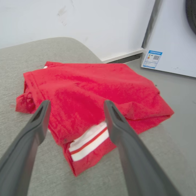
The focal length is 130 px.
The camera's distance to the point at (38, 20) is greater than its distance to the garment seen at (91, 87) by 28.8 cm.
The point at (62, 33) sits 59.1 cm from the camera.
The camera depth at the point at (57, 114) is 17.4 cm.
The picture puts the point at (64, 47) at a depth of 37.4 cm.
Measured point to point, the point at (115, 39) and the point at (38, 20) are 42.9 cm apart.
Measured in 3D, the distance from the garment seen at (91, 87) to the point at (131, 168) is 15.9 cm.
